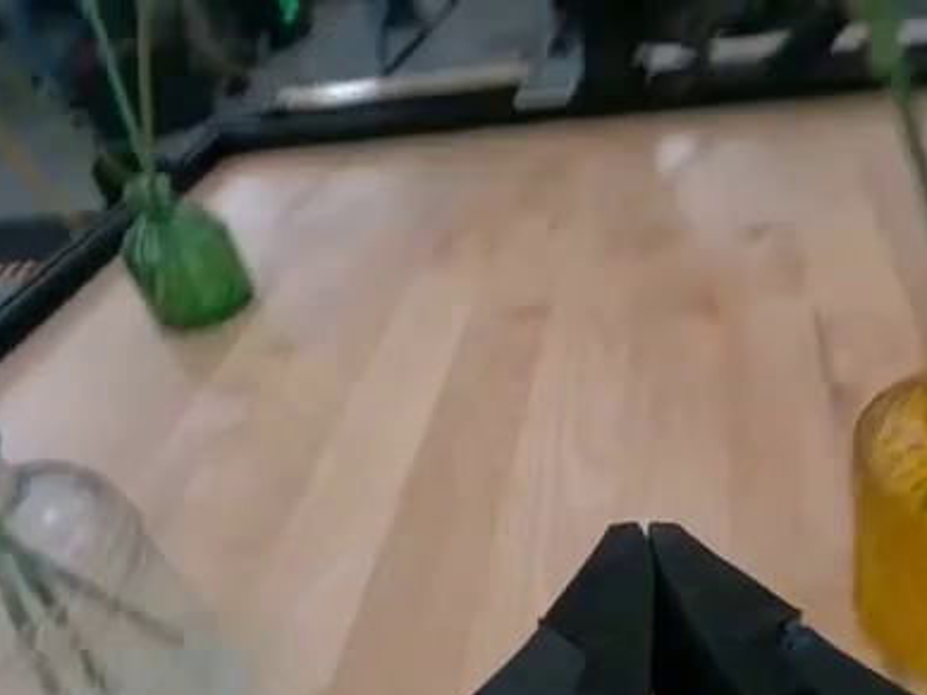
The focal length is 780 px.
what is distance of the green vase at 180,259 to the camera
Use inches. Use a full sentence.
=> The distance between the lens and the green vase at 180,259 is 18.2 in.
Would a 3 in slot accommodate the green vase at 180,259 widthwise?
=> Yes.
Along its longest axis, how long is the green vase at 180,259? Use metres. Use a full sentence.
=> The true length of the green vase at 180,259, not its pixel size, is 0.094 m.
